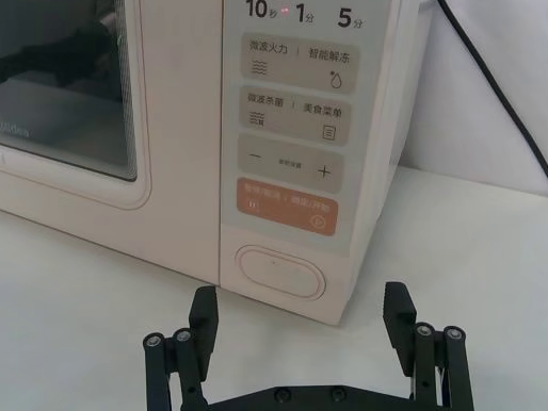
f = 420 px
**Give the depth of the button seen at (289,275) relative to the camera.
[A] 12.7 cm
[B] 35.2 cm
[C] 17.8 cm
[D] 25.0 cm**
D

